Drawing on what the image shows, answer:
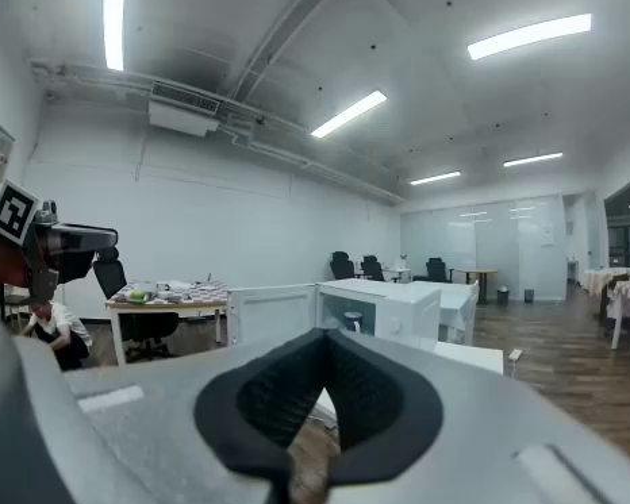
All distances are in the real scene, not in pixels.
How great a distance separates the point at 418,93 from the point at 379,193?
2979 mm

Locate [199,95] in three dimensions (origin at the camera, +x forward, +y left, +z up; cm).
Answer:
(207.7, 159.1, 204.6)

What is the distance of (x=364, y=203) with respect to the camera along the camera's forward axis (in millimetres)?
5583

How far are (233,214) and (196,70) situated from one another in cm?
240.0

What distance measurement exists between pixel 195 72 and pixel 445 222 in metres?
6.71

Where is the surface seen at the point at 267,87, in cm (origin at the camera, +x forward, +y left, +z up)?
(272.1, 83.7, 270.3)

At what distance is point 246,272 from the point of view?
11.996 ft

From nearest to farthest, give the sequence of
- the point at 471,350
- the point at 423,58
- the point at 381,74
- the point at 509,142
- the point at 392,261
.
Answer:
the point at 471,350 → the point at 423,58 → the point at 381,74 → the point at 509,142 → the point at 392,261

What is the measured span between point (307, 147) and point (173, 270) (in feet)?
11.61

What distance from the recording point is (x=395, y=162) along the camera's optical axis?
5.53 m

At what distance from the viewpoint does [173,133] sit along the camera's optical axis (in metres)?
2.71

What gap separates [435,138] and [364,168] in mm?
2070

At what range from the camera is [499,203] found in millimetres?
4052

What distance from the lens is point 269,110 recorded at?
3.35 metres

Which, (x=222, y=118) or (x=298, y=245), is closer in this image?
(x=222, y=118)

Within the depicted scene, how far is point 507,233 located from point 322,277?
483.6 cm

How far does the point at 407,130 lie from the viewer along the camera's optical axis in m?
3.87

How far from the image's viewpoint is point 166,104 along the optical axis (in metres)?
2.02

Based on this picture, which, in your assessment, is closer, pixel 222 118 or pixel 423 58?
pixel 423 58

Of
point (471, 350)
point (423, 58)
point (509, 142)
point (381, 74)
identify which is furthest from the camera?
point (509, 142)

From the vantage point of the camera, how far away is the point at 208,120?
2.44m

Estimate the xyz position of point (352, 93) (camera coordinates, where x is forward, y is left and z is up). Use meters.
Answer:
(2.872, -0.621, 2.712)

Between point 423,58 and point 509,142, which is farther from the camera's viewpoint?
point 509,142
